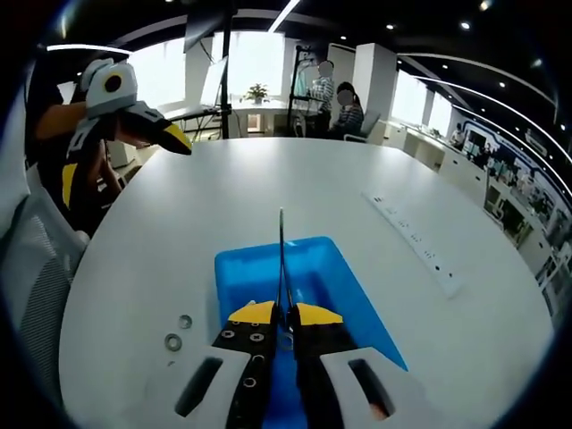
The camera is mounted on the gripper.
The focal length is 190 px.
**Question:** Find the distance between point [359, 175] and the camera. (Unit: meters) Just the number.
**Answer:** 0.472

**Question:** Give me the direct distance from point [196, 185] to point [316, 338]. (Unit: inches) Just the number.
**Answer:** 15.0

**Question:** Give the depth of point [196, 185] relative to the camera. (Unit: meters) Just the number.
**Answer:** 0.365

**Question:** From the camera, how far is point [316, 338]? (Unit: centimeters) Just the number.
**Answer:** 6.8

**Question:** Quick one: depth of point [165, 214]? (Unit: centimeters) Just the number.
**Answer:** 28.1

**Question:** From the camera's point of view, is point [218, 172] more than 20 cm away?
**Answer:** yes

